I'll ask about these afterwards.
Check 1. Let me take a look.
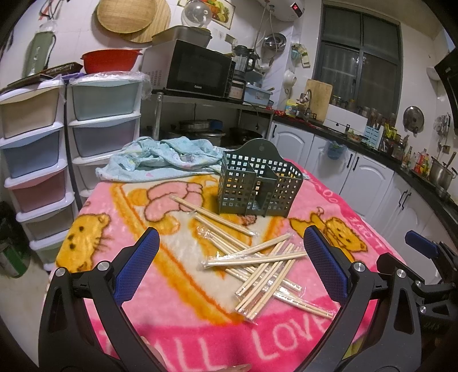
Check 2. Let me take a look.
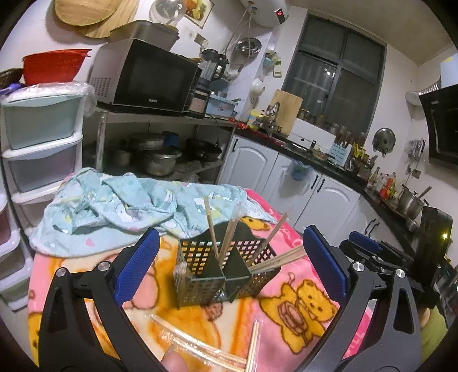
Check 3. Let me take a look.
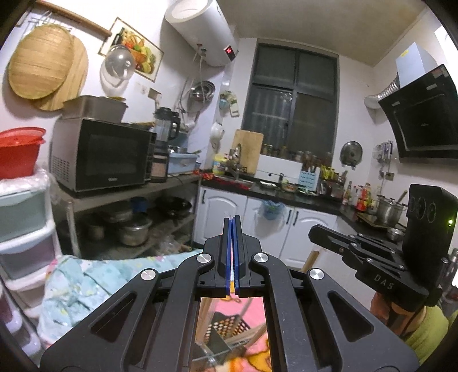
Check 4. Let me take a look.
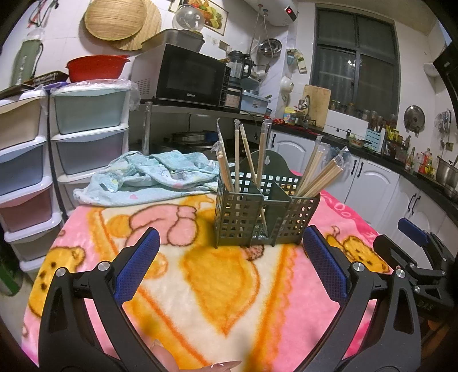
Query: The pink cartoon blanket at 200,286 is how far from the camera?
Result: Approximately 8.3 in.
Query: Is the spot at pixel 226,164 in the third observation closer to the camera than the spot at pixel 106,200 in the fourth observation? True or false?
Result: False.
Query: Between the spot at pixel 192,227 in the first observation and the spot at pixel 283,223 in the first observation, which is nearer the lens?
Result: The spot at pixel 192,227 in the first observation.
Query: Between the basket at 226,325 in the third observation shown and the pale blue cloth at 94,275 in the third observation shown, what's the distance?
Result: Approximately 15.7 in.
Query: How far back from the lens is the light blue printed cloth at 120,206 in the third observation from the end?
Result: Approximately 15.5 in.
